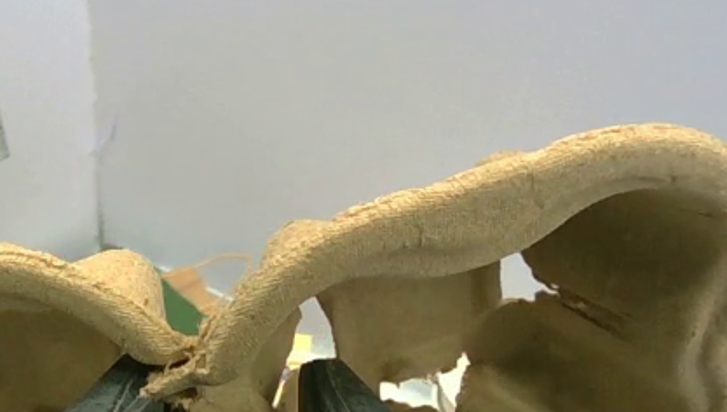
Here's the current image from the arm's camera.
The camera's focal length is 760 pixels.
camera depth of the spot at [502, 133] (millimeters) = 664
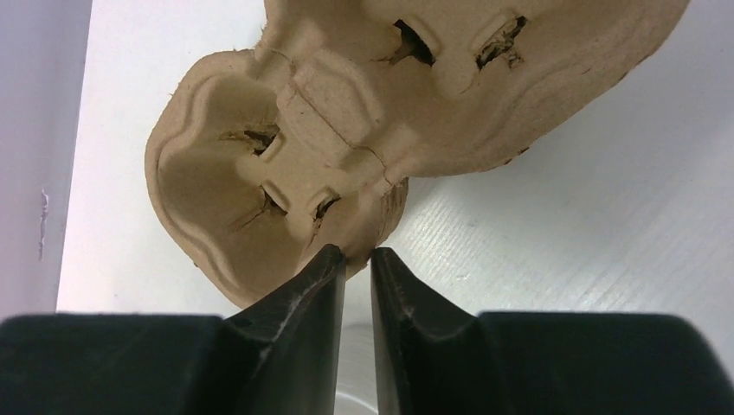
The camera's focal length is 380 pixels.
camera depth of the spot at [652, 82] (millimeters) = 155
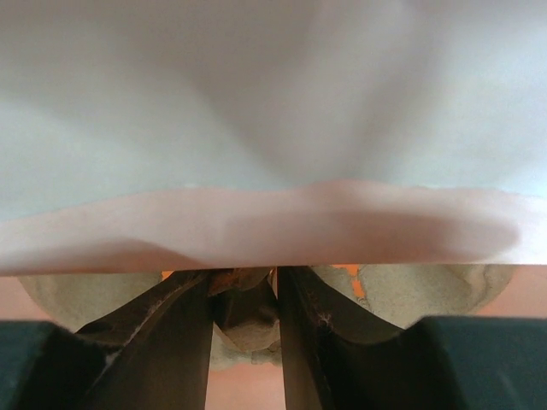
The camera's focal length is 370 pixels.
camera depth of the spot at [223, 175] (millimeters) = 121
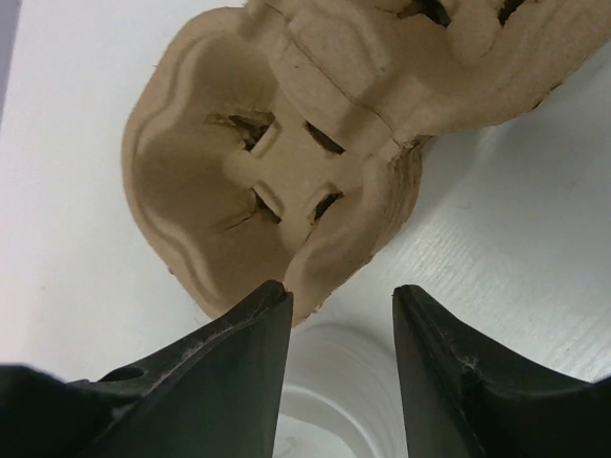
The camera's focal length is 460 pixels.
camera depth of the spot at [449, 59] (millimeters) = 152
